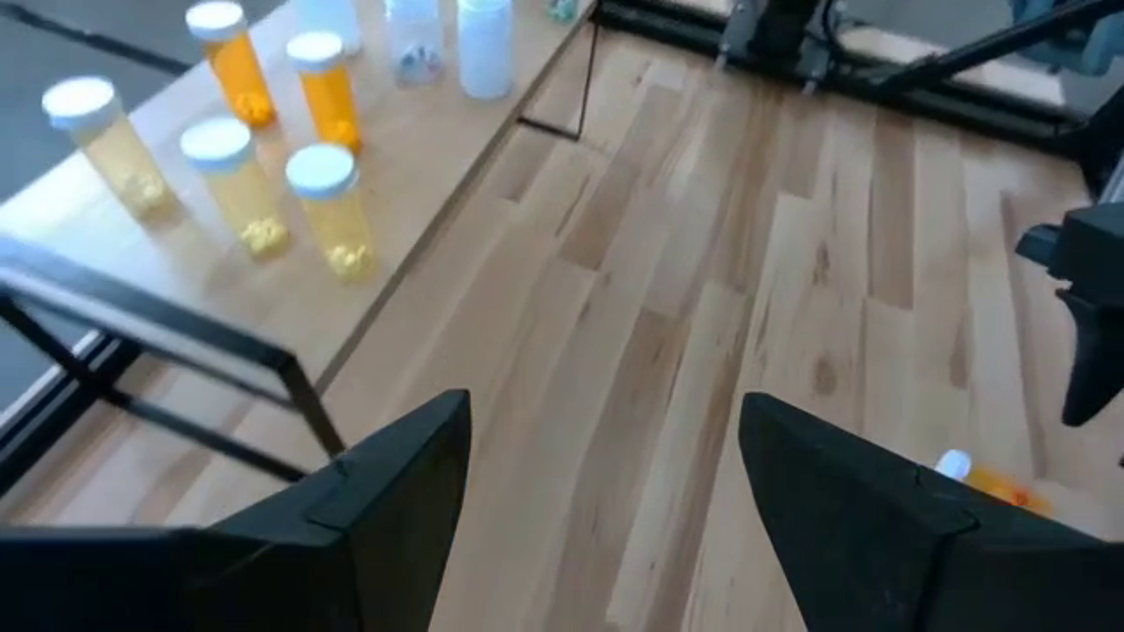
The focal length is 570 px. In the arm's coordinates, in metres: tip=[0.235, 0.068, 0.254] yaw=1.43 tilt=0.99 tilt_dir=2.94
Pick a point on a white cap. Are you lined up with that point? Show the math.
White cap: at (322, 174)
Going straight down, the gripper lands: below the picture
Gap right in the picture ≈ -0.102 m
Gap up in the picture ≈ 0.130 m
Picture right, in the arm's axes = (cos(yaw), sin(yaw)) = (cos(1.43), sin(1.43)) = (0.140, 0.990)
Picture up, in the arm's axes = (-sin(yaw), cos(yaw)) = (-0.990, 0.140)
Move = gap right * picture right + gap up * picture up = -0.102 * (0.140, 0.990) + 0.130 * (-0.990, 0.140) = (-0.143, -0.083) m
New position = tip + move = (0.235, 0.068) + (-0.143, -0.083) = (0.092, -0.015) m
Distance to move = sqrt((-0.143)^2 + (-0.083)^2) = 0.165 m
Lined up (within 0.02 m)? 0.165 >= 0.02, so no
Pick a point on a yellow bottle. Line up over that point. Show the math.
Yellow bottle: at (232, 41)
Going straight down, the gripper lands: below the picture
Gap right in the picture ≈ -0.175 m
Gap up in the picture ≈ 0.236 m
Picture right, in the arm's axes = (cos(yaw), sin(yaw)) = (cos(1.43), sin(1.43)) = (0.140, 0.990)
Picture up, in the arm's axes = (-sin(yaw), cos(yaw)) = (-0.990, 0.140)
Move = gap right * picture right + gap up * picture up = -0.175 * (0.140, 0.990) + 0.236 * (-0.990, 0.140) = (-0.258, -0.140) m
New position = tip + move = (0.235, 0.068) + (-0.258, -0.140) = (-0.023, -0.072) m
Distance to move = sqrt((-0.258)^2 + (-0.140)^2) = 0.294 m
Already lined up (within 0.02 m)? 0.294 >= 0.02, so no
